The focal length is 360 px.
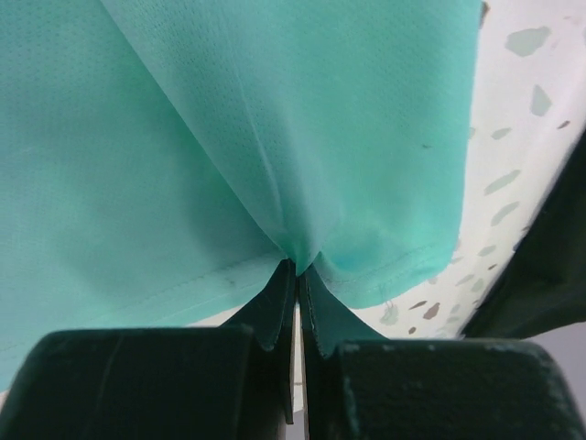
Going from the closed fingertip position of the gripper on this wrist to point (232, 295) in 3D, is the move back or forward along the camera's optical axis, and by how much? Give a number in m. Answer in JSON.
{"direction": "forward", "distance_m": 0.024}

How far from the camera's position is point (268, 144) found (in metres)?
0.123

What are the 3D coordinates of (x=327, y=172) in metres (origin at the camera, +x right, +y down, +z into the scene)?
(0.010, -0.021, 0.140)

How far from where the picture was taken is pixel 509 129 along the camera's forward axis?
0.497 ft

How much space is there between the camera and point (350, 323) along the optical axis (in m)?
0.084

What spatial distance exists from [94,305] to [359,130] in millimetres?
131

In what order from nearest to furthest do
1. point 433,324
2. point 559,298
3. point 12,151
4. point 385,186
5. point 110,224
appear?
point 12,151, point 110,224, point 385,186, point 559,298, point 433,324

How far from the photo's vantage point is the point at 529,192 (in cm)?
18.8

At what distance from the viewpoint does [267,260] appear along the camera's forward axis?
165mm

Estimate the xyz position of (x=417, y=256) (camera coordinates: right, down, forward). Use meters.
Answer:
(0.063, 0.016, 0.193)

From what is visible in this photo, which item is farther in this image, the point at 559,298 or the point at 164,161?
the point at 559,298

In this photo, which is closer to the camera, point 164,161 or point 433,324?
point 164,161

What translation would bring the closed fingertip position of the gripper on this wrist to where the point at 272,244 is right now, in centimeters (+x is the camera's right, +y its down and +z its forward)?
(-1.1, -1.0, 0.9)

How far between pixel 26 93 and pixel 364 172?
0.113 m

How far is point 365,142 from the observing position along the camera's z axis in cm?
13.8

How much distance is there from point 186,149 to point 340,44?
5.9cm

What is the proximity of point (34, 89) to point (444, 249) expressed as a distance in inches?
7.42

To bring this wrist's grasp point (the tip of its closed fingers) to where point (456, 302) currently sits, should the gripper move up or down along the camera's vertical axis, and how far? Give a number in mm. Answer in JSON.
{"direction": "down", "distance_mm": 36}

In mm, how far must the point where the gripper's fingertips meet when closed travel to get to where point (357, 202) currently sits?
39

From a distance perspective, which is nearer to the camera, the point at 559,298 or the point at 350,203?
the point at 350,203

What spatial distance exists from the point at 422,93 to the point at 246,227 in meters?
0.084

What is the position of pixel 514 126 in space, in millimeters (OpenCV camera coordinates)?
(91, -42, 151)

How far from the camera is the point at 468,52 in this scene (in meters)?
0.121

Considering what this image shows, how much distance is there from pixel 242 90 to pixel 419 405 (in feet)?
0.327

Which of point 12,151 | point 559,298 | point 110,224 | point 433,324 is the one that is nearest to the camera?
point 12,151

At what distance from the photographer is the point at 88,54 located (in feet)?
0.299

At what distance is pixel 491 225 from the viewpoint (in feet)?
0.656
